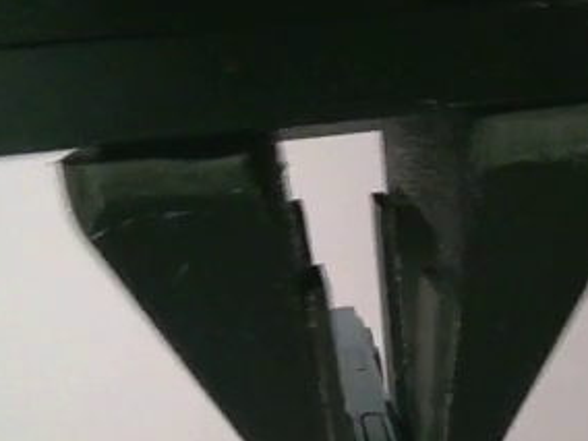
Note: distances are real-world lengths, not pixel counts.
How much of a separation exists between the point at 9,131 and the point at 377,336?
0.420 metres

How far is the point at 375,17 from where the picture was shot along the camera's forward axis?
0.072m

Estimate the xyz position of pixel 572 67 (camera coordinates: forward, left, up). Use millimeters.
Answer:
(74, -26, 14)

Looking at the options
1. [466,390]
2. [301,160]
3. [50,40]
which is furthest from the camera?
[301,160]

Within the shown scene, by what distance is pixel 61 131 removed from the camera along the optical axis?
74mm

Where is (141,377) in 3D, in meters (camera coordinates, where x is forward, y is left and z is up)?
(0.504, 0.091, -0.096)

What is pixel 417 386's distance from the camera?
0.106 metres

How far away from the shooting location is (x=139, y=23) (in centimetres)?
7.2

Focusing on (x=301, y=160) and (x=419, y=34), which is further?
(x=301, y=160)

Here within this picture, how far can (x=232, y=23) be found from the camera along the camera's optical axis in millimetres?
72

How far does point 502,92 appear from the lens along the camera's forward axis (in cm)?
7.4

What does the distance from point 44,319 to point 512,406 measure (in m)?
0.457

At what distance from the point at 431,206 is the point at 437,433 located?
0.028 meters

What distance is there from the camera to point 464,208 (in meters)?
0.080

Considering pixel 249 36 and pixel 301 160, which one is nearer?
pixel 249 36

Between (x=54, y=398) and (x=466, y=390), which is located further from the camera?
(x=54, y=398)

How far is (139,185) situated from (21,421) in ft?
1.589

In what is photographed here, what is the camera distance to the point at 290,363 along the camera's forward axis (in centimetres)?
8.7

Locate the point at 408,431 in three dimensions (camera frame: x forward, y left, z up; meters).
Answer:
(0.114, -0.016, -0.030)

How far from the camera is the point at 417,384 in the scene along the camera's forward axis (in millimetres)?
105

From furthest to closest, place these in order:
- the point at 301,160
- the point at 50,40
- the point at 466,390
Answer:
the point at 301,160 → the point at 466,390 → the point at 50,40

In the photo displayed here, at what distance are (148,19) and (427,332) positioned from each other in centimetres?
4.8
